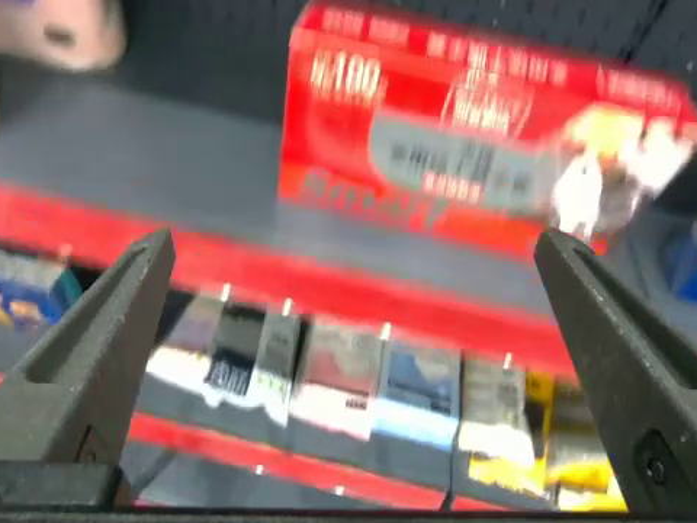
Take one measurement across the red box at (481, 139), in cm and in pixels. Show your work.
Real span ≈ 23.8 cm
Endpoints: (288, 92), (665, 184)
Apparent span = sqrt((665 - 288)^2 + (184 - 92)^2) = 388 px
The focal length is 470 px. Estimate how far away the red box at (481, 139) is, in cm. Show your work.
Distance = focal length * real span / apparent span = 470 * 23.8 / 388 = 28.8 cm
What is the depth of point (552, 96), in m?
0.264
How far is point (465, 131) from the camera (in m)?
0.288
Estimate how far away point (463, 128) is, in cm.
28.8
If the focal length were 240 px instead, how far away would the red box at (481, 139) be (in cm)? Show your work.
Distance = focal length * real span / apparent span = 240 * 23.8 / 388 = 14.7 cm
